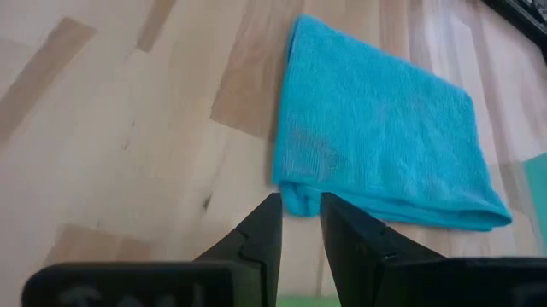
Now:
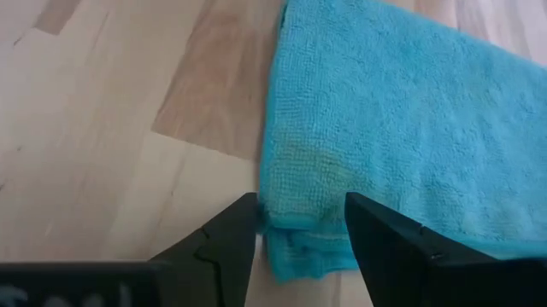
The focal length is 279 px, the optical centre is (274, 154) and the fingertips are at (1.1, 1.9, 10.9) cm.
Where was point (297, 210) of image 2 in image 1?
[300, 172]
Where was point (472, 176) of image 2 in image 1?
[413, 161]
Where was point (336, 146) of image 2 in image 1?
[326, 135]
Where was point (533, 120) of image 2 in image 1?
[456, 127]
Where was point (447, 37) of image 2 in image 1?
[400, 67]
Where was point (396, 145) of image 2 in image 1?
[363, 137]
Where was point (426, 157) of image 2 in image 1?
[383, 146]
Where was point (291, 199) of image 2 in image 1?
[297, 165]
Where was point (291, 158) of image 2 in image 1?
[296, 140]
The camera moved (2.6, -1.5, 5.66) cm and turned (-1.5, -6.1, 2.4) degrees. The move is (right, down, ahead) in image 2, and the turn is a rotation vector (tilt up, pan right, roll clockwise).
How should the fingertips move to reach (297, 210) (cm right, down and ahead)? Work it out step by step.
In image 1: (300, 172)
Lens distortion: small
Without the rotation = (300, 172) rotated by (1.5, 6.1, -2.4) degrees = (331, 163)
Parallax in y = 163 - 210 = -47 px
Pixels from centre = 163 - 154 = 9 px
Depth = (focal length × move down - pixels from centre × move ahead) / parallax = (279 × (-1.5) - 9 × 5.66) / (-47) = (-418.5 - 50.94) / (-47) = -469.44 / (-47) = 10.0 cm
Right of the camera = (x - centre x) × depth / focal length = (297 - 274) × 10.0 / 279 = 0.8 cm
Down from the camera = (y - centre y) × depth / focal length = (210 - 154) × 10.0 / 279 = 2.0 cm
Offset = (right, down, depth) - fingertips = (0.8, 2.0, 10.0) - (1.1, 1.9, 10.9) = (-0.3, 0.1, -0.9) cm
Would closing now pinch that exact spot? yes
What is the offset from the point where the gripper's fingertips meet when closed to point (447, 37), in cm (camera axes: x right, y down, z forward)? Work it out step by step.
In image 1: (400, 67)
Lens distortion: small, but there's too little parallax to triangulate reliably
Depth by eye ≈ 17.8 cm
Right of the camera ≈ 11.2 cm
Down from the camera ≈ -7.6 cm
Offset = (right, down, depth) - fingertips = (11.2, -7.6, 17.8) - (1.1, 1.9, 10.9) = (10.1, -9.5, 6.9) cm
Would closing now pinch that exact spot? no
